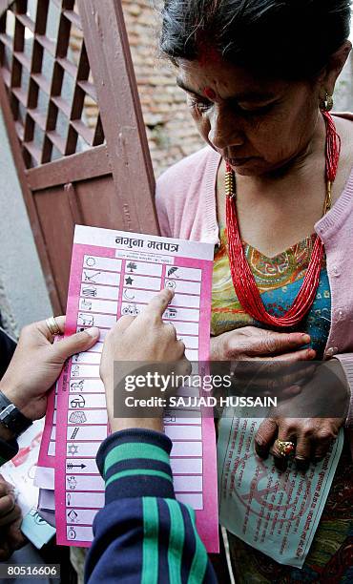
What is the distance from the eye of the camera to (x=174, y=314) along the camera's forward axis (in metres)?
0.93

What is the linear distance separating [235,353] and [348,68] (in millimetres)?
1328

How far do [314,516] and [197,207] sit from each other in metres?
0.70

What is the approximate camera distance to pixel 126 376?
0.79 meters

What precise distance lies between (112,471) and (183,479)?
20 centimetres

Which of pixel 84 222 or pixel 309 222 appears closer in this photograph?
pixel 309 222

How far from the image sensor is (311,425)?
3.10 feet

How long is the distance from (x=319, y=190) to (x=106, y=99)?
730mm

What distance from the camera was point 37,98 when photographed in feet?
7.52

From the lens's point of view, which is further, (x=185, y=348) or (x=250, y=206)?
(x=250, y=206)

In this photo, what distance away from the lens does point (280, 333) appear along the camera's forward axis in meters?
0.99

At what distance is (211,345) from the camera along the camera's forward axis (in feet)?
3.50

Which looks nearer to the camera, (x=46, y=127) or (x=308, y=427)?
(x=308, y=427)

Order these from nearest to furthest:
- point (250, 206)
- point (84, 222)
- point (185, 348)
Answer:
point (185, 348)
point (250, 206)
point (84, 222)

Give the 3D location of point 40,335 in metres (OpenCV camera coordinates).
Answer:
(-0.27, 0.09, 0.99)

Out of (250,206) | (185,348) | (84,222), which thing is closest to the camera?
(185,348)

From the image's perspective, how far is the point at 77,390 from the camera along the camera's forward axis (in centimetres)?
90

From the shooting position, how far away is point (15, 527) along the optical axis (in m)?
1.13

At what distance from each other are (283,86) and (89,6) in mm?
827

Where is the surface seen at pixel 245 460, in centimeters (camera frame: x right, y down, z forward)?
(14, 34, 101)

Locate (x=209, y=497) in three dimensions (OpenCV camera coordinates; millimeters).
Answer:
(56, 351, 855)

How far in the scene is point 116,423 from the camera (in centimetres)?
75

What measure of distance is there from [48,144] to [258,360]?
5.20ft
